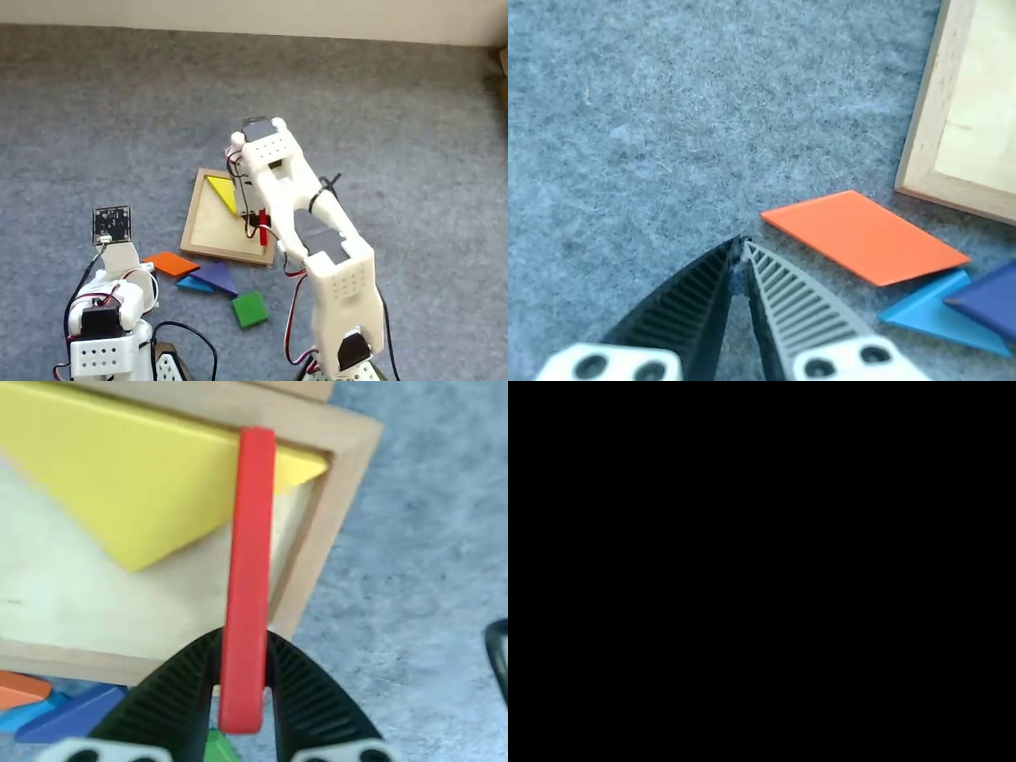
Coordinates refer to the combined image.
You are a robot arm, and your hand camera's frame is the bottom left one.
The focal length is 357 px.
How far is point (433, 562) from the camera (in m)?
0.127
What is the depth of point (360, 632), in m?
0.148
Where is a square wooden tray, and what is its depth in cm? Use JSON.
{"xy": [332, 525], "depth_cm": 10.7}
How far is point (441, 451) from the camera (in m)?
0.104
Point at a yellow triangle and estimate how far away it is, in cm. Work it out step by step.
Location: (135, 483)
Opposite edges: (92, 536), (127, 403)
Size in pixels = sqrt((127 - 92)^2 + (536 - 403)^2) = 138 px
True size ≈ 3.9 cm
Distance from the camera = focal length * true size / size in pixels = 357 * 3.9 / 138 = 10.1 cm
